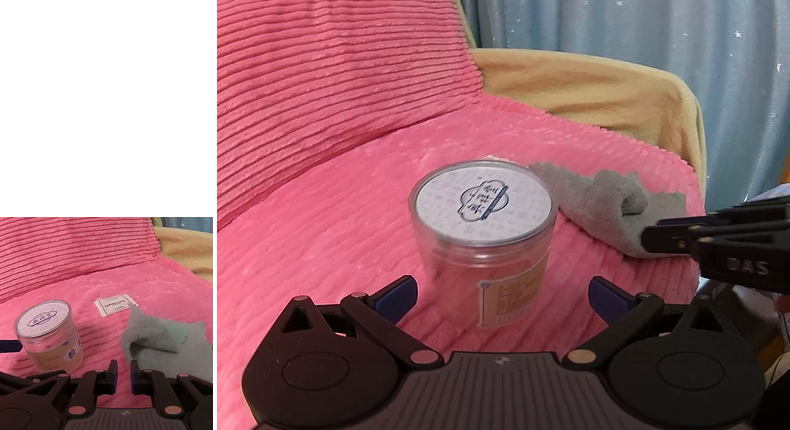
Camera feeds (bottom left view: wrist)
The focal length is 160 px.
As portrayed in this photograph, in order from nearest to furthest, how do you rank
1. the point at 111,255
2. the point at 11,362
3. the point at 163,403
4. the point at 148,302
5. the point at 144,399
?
the point at 163,403 < the point at 144,399 < the point at 11,362 < the point at 148,302 < the point at 111,255

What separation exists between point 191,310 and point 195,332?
0.276ft

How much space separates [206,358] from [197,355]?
0.013 meters

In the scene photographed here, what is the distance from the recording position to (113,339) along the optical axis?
10.75 inches

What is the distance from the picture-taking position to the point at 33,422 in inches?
1.85

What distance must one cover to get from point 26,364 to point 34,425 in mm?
234

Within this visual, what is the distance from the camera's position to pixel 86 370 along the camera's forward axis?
0.746ft

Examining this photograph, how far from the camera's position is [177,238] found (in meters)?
0.497

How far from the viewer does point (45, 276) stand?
506mm

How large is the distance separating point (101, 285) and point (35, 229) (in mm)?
306

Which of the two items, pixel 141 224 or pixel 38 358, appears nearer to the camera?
pixel 38 358

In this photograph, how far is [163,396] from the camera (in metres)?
0.064

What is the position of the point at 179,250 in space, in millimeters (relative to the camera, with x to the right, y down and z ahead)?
(264, -273, 520)

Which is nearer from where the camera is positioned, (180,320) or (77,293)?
(180,320)

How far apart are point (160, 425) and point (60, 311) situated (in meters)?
0.191

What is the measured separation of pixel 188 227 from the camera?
62.3 centimetres

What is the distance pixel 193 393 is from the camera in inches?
2.40

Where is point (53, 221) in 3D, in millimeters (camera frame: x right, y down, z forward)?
(-189, -340, 454)

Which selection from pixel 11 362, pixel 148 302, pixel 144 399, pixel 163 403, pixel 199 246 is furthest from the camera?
pixel 199 246

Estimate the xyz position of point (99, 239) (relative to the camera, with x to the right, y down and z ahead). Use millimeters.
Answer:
(-31, -302, 535)

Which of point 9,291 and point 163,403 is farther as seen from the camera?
point 9,291

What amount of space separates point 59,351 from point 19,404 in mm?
141

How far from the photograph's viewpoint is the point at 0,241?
0.401m
